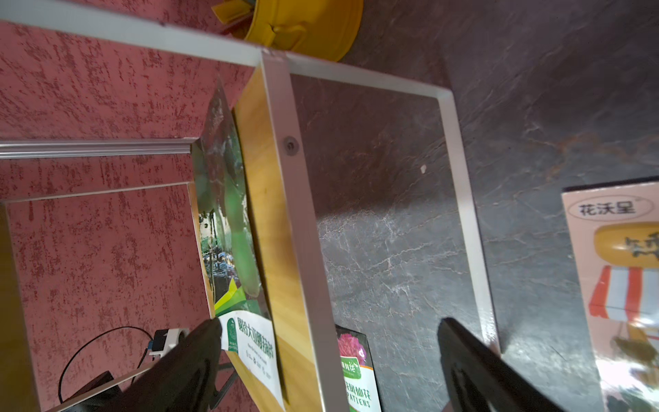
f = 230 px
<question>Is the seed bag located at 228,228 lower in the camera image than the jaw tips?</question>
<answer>No</answer>
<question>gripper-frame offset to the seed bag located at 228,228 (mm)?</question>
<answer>Left: 68 millimetres, then up: 2 millimetres, then forward: 71 millimetres</answer>
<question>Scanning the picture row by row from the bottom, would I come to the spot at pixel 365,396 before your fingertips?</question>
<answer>Yes</answer>
